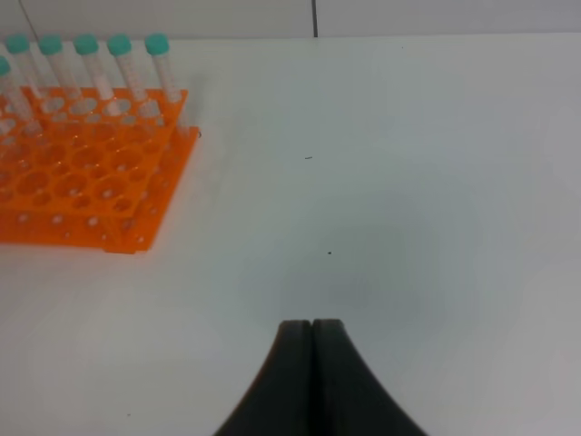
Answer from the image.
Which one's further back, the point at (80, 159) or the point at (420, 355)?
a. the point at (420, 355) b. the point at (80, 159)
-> b. the point at (80, 159)
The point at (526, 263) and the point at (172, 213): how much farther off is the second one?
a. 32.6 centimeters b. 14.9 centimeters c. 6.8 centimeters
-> c. 6.8 centimeters
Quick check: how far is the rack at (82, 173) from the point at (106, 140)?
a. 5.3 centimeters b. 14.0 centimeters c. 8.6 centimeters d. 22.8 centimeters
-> a. 5.3 centimeters
